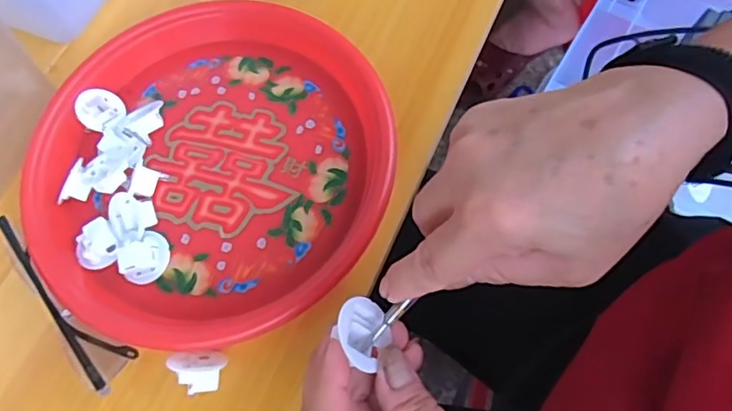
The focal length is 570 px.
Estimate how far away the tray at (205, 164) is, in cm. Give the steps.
Opposite edges: (21, 176), (394, 173)
Real size ≈ 24.9 cm
Apparent size = sqrt((394 - 21)^2 + (176 - 173)^2) = 373 px
Distance from the camera = focal length * real size / apparent size = 570 * 24.9 / 373 = 38.1 cm
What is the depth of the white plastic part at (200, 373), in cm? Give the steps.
Opposite edges: (165, 363), (227, 363)
Real size ≈ 3.5 cm
Apparent size = 227 - 165 = 62 px
Distance from the camera = focal length * real size / apparent size = 570 * 3.5 / 62 = 32.2 cm
